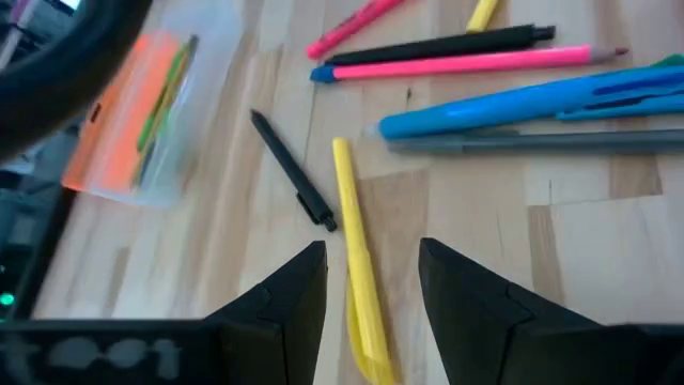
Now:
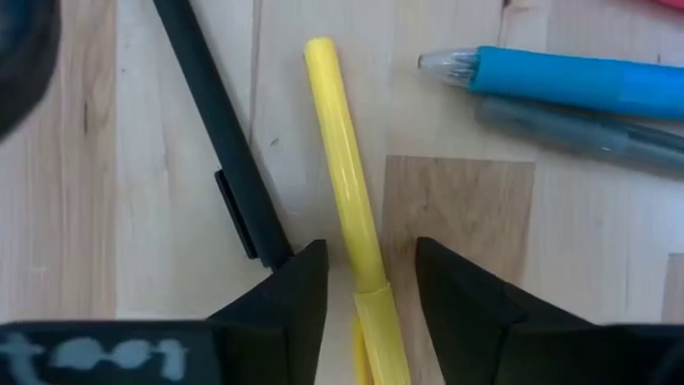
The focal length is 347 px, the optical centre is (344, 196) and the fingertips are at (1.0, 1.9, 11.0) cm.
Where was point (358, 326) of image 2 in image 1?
[350, 286]
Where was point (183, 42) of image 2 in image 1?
[279, 152]
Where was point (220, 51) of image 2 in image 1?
[295, 152]
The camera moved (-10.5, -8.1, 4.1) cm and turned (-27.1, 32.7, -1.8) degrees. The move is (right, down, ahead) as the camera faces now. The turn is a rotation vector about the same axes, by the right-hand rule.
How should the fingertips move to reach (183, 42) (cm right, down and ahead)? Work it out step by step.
Match in image 1: (279, 152)
Lens distortion: small
With the camera's turn undone = (279, 152) rotated by (27.1, -32.7, 1.8) degrees = (-42, -120)
Disparity in x = -42 - 183 = -225 px
Pixels from centre = -42 - 344 = -386 px
Depth = (focal length * move right - pixels from centre * move ahead) / disparity = (347 * (-10.5) - (-386) * 4.1) / (-225) = (-3643.5 - (-1582.6)) / (-225) = -2060.9 / (-225) = 9.2 cm
Right of the camera = (x - centre x) * depth / focal length = (183 - 344) * 9.2 / 347 = -4.3 cm
Down from the camera = (y - centre y) * depth / focal length = (42 - 196) * 9.2 / 347 = -4.1 cm
Offset = (right, down, depth) - fingertips = (-4.3, -4.1, 9.2) - (1.0, 1.9, 11.0) = (-5.3, -6.0, -1.8) cm
Between the fingers? no
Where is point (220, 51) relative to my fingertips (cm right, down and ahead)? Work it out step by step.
Match in image 1: (295, 152)
Lens distortion: small
With the camera's turn undone = (295, 152) rotated by (27.1, -32.7, 1.8) degrees = (-4, -110)
Disparity in x = -4 - 220 = -224 px
Pixels from centre = -4 - 344 = -348 px
Depth = (focal length * move right - pixels from centre * move ahead) / disparity = (347 * (-10.5) - (-348) * 4.1) / (-224) = (-3643.5 - (-1426.8)) / (-224) = -2216.7 / (-224) = 9.9 cm
Right of the camera = (x - centre x) * depth / focal length = (220 - 344) * 9.9 / 347 = -3.5 cm
Down from the camera = (y - centre y) * depth / focal length = (51 - 196) * 9.9 / 347 = -4.1 cm
Offset = (right, down, depth) - fingertips = (-3.5, -4.1, 9.9) - (1.0, 1.9, 11.0) = (-4.5, -6.0, -1.1) cm
Between the fingers? no
